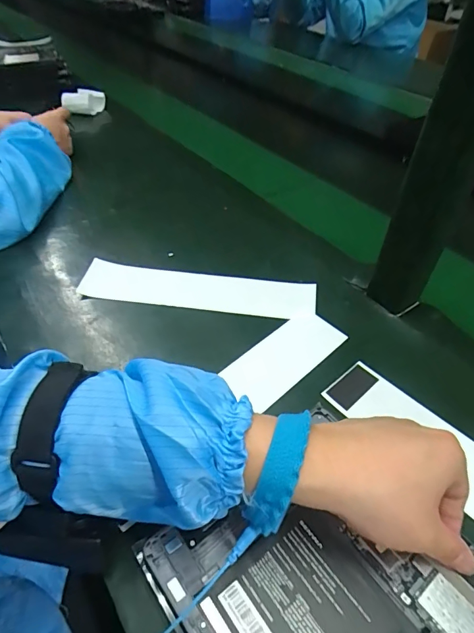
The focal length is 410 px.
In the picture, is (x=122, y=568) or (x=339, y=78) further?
(x=339, y=78)

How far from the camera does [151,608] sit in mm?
273

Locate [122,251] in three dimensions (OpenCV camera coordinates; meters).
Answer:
(-0.148, -0.083, 0.528)

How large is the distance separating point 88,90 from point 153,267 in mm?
566

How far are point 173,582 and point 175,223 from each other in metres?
0.43

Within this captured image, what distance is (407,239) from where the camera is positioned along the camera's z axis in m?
0.38

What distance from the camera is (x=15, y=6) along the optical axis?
1831 mm

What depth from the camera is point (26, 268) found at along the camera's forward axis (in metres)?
0.53

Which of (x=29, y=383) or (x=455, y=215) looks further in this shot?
(x=455, y=215)

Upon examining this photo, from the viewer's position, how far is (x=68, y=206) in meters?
0.61

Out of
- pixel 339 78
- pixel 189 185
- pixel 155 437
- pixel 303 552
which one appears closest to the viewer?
pixel 155 437

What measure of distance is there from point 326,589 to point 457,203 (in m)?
0.31

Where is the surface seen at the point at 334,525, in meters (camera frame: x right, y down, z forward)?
(0.065, 0.139, 0.272)

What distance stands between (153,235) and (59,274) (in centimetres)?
13.0

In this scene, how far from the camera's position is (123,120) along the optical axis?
87.9 centimetres

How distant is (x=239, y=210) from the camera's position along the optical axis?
0.58 meters

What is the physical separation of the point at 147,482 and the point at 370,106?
1.44 meters

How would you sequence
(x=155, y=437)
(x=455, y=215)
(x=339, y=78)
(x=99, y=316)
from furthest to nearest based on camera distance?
(x=339, y=78), (x=99, y=316), (x=455, y=215), (x=155, y=437)

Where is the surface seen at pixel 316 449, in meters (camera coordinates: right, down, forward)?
(0.043, 0.071, 0.219)

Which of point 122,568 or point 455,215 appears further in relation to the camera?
point 455,215

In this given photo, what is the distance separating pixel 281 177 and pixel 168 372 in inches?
20.18

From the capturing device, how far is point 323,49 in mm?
1564

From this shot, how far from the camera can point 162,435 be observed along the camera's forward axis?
0.21m
